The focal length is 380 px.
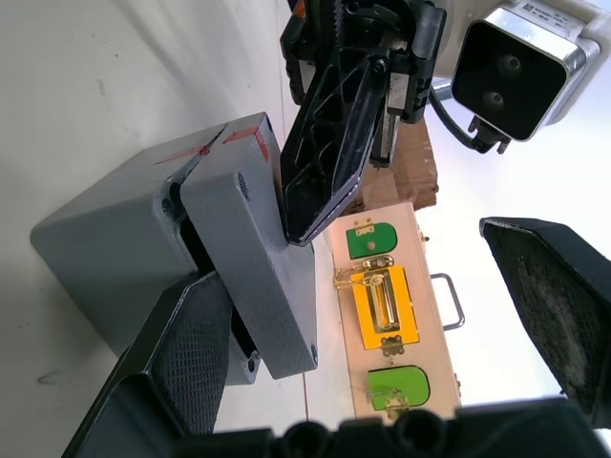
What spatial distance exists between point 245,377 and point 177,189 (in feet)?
0.186

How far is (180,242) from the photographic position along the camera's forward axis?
0.091 meters

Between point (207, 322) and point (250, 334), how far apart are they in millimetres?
26

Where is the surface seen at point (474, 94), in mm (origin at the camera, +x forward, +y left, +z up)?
(150, -68, 54)

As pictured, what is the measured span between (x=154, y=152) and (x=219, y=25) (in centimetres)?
15.6

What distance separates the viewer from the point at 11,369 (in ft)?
0.268

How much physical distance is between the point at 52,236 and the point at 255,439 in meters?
0.072

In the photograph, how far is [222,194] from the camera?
0.086m

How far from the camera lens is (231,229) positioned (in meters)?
0.089

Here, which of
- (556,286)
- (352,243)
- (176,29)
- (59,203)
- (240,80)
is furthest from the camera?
(352,243)

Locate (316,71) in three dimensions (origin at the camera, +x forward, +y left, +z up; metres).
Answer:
(0.128, -0.004, 0.054)

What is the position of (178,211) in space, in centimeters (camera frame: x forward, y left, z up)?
(9.2, 3.2, 0.4)

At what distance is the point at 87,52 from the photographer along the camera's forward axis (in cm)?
12.5

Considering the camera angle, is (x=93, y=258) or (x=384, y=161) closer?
(x=93, y=258)

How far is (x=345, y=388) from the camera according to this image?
0.411 meters

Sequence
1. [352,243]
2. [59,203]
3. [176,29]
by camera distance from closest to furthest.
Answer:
1. [59,203]
2. [176,29]
3. [352,243]

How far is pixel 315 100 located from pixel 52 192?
8.1cm

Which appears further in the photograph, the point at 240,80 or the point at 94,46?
the point at 240,80

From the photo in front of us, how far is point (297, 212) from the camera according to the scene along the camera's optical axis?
112 millimetres

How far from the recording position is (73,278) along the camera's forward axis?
0.316ft

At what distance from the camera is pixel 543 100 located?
132mm

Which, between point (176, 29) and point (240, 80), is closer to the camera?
point (176, 29)

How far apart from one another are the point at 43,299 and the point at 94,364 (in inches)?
0.94
